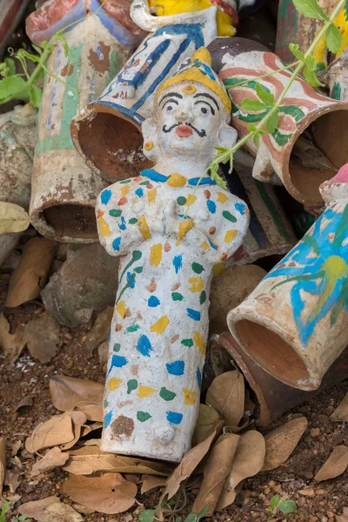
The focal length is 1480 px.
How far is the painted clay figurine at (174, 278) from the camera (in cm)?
138.1
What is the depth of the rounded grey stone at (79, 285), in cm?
156.7
